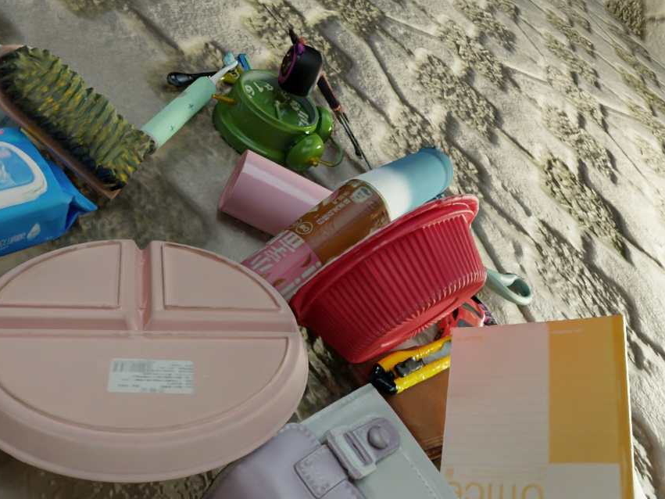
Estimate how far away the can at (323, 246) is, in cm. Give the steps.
Opposite edges: (265, 279), (378, 192)
Actual size across the line of sight ≈ 12.4 cm
Apparent size = √((378 − 265)² + (279 − 192)²) = 143 px
Focal length ≈ 720 px
Depth = focal length × actual size / apparent size = 720 × 12.4 / 143 = 62.4 cm
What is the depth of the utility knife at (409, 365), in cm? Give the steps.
Opposite edges: (367, 381), (451, 340)
Actual size across the line of sight ≈ 8.4 cm
Apparent size = √((451 − 367)² + (381 − 340)²) = 93 px
Depth = focal length × actual size / apparent size = 720 × 8.4 / 93 = 65.0 cm
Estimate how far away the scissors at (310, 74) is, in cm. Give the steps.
Opposite edges: (290, 26), (369, 169)
Actual size across the line of sight ≈ 20.6 cm
Apparent size = √((369 − 290)² + (169 − 26)²) = 163 px
Depth = focal length × actual size / apparent size = 720 × 20.6 / 163 = 91.0 cm
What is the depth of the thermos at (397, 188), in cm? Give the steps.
Opposite edges: (352, 179), (454, 171)
Actual size across the line of sight ≈ 12.0 cm
Apparent size = √((454 − 352)² + (179 − 171)²) = 102 px
Depth = focal length × actual size / apparent size = 720 × 12.0 / 102 = 84.7 cm
